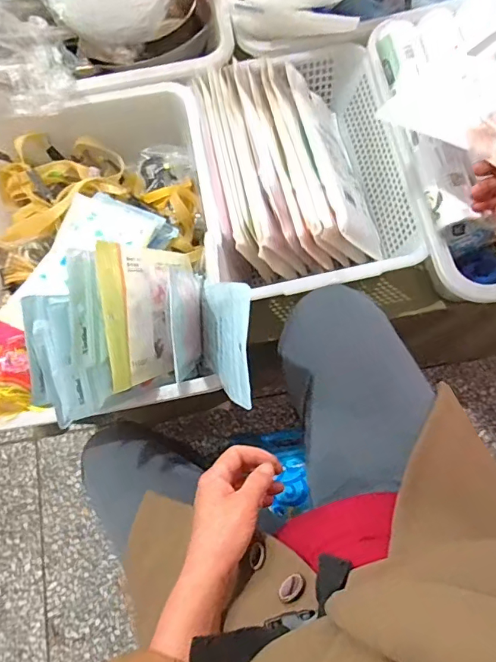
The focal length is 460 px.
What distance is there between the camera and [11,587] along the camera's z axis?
1.02m

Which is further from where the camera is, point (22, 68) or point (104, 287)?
point (22, 68)

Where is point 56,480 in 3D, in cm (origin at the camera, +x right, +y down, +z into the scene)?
(-44.8, 34.9, 107.8)

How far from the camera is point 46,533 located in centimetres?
104.9

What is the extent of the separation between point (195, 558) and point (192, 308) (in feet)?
0.84

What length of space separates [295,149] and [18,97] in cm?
38.9

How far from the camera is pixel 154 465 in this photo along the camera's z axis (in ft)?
2.02

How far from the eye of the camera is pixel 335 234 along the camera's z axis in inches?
22.62

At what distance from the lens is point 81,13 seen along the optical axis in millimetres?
637

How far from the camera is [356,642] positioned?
0.24 metres

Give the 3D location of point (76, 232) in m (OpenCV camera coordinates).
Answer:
(-0.233, -0.134, 0.624)

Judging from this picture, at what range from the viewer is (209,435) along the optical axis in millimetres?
1093

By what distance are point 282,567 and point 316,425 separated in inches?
7.32

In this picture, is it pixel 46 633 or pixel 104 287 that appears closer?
pixel 104 287

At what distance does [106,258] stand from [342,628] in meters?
0.35

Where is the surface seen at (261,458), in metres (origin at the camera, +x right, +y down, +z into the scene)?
(0.014, 0.132, 0.475)

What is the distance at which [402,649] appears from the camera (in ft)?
0.75

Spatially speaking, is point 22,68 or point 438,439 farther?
point 22,68

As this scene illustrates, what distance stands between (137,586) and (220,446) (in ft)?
1.94

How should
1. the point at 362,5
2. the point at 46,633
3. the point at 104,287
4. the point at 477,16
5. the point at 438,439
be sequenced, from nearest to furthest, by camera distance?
1. the point at 104,287
2. the point at 438,439
3. the point at 477,16
4. the point at 362,5
5. the point at 46,633

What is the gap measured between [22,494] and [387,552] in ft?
3.19

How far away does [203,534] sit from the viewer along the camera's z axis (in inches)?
15.91

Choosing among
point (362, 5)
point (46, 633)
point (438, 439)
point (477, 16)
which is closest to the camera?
point (438, 439)
